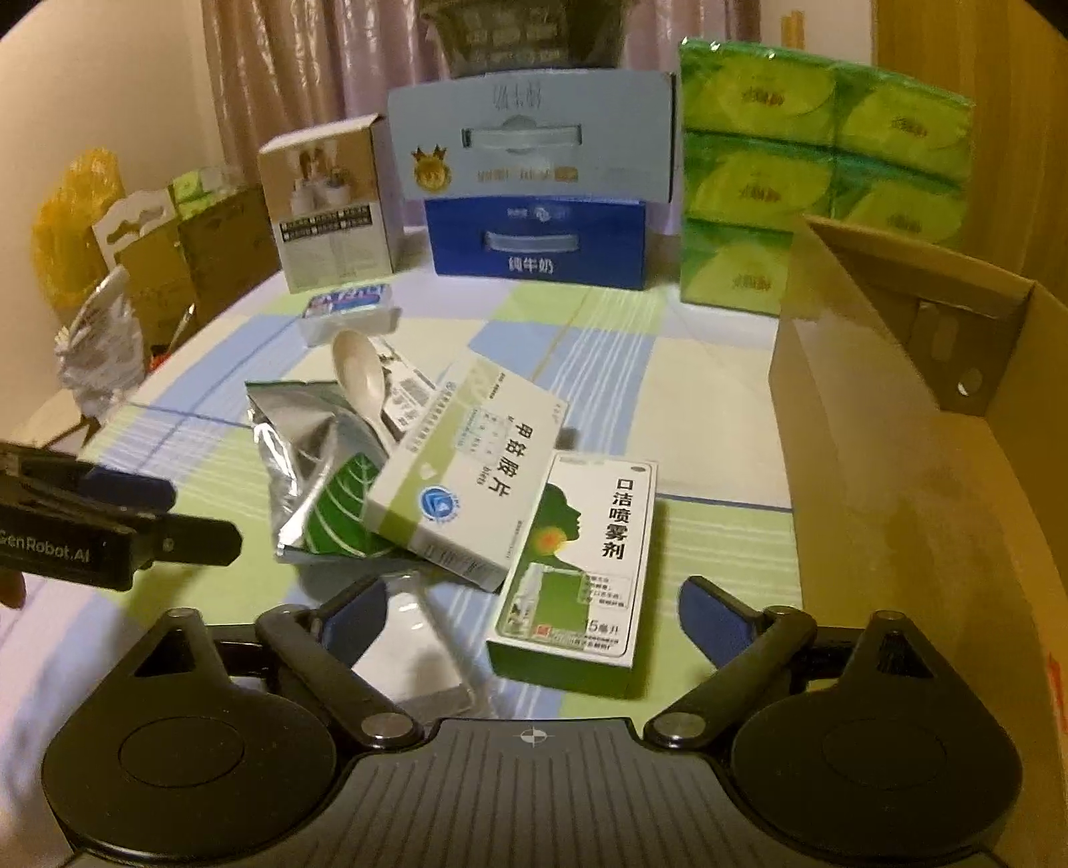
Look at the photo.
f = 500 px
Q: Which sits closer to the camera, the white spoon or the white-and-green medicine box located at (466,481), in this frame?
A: white-and-green medicine box
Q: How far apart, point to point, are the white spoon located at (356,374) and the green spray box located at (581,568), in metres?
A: 0.192
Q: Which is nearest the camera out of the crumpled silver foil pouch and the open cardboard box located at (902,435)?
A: open cardboard box
